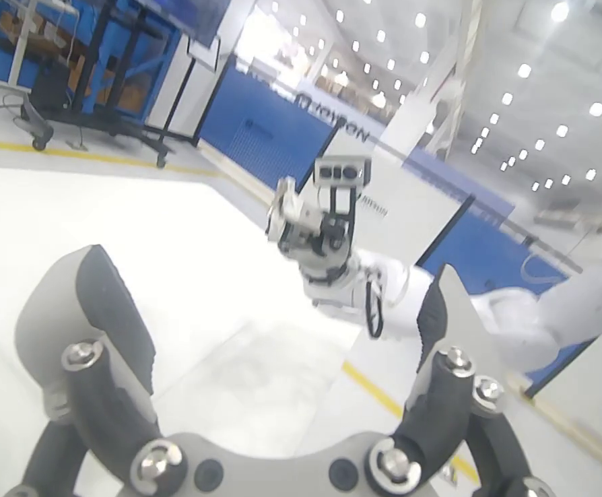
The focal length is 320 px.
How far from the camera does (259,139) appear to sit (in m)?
3.403

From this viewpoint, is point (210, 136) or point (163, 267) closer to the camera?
point (163, 267)

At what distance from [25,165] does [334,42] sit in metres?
4.640

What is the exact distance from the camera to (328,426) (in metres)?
1.338

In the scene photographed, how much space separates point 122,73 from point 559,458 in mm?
4297

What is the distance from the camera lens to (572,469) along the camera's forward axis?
2.240 meters

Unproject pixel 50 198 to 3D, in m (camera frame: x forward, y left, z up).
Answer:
(0.478, 0.396, 0.080)

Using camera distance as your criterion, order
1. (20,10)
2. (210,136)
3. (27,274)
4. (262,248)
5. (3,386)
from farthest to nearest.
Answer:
(210,136)
(20,10)
(262,248)
(27,274)
(3,386)

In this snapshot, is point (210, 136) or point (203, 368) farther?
point (210, 136)

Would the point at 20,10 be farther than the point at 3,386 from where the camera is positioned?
Yes

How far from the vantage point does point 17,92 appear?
2.281 meters

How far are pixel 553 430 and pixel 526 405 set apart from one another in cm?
26.4

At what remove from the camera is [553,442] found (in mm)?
2471

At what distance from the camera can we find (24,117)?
201.7cm

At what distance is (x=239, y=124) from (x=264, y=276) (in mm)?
3112

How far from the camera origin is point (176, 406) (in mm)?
330

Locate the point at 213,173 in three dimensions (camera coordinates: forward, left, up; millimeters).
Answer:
(3315, 907, 782)

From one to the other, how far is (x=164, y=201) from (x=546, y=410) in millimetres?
3634

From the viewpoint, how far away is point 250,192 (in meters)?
3.523

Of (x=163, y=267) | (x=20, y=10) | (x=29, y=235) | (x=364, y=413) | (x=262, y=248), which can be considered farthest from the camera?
(x=20, y=10)

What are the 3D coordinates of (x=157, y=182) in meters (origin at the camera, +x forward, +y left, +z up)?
(0.754, 0.343, 0.158)

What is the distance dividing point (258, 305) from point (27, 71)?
303.5cm

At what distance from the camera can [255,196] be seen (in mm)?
3492
